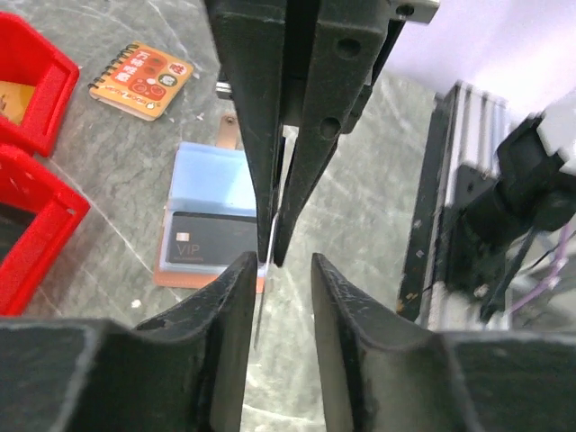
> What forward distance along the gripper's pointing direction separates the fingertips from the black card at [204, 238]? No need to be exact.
roughly 0.11 meters
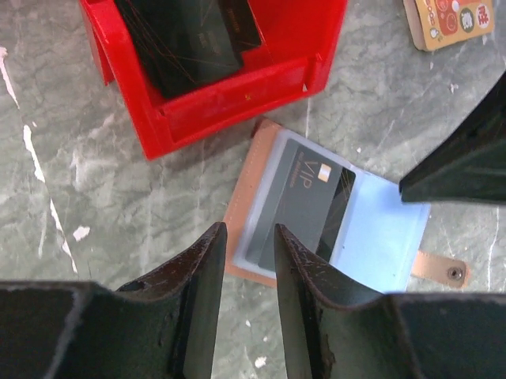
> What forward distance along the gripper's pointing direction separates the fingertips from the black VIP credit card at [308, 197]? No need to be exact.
roughly 0.05 meters
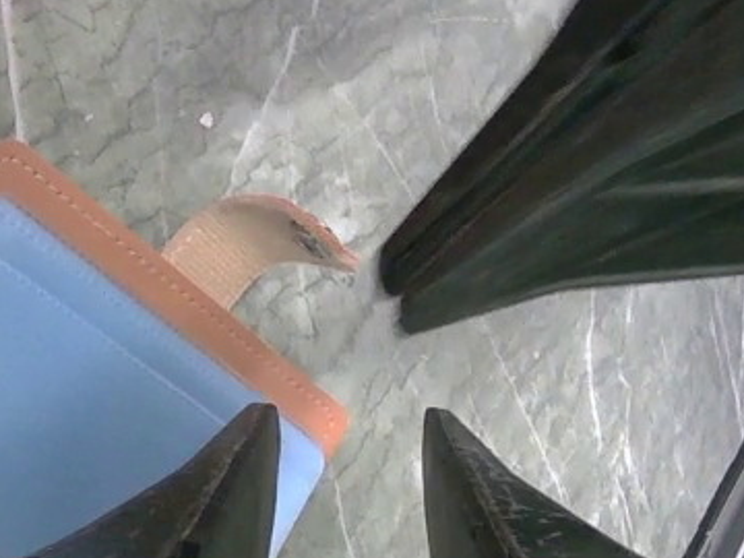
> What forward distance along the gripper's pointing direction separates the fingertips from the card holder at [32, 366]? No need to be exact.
roughly 0.01 meters
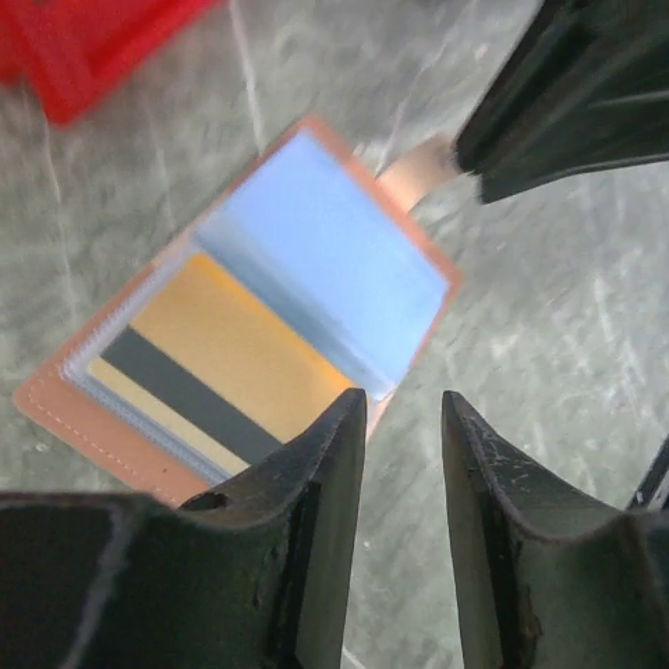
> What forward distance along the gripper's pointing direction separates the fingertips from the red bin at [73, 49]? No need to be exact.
roughly 0.07 meters
